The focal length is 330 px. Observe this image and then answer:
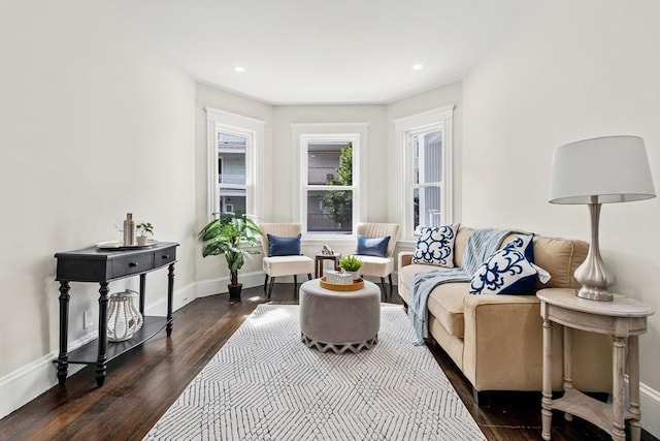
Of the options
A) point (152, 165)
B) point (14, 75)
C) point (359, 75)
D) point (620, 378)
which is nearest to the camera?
point (620, 378)

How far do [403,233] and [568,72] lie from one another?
112 inches

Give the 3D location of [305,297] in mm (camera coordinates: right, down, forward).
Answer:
(-193, 614, 2623)

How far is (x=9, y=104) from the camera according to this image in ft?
6.01

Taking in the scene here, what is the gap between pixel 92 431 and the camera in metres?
1.64

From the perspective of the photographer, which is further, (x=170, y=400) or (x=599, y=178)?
(x=170, y=400)

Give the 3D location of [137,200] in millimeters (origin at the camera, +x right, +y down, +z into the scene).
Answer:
(-1759, -179, 3020)

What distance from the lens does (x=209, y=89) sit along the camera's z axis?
13.9ft

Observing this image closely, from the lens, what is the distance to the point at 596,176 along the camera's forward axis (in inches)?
58.2

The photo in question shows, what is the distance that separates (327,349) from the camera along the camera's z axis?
254 centimetres

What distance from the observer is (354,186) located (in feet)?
16.5

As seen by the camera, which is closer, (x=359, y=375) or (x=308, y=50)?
(x=359, y=375)

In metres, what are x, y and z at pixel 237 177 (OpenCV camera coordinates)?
(-1.32, -0.62, 4.71)

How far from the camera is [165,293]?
137 inches

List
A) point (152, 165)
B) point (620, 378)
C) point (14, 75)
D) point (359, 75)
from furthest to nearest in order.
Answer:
point (359, 75), point (152, 165), point (14, 75), point (620, 378)

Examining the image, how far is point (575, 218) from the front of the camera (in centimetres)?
220

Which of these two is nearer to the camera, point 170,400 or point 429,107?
point 170,400

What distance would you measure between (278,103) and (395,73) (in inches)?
72.6

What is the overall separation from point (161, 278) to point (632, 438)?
12.0ft

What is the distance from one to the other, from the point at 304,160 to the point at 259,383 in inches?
140

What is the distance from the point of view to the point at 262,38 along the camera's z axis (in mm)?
3111

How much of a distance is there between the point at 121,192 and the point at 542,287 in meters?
3.26

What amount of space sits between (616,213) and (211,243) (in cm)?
374
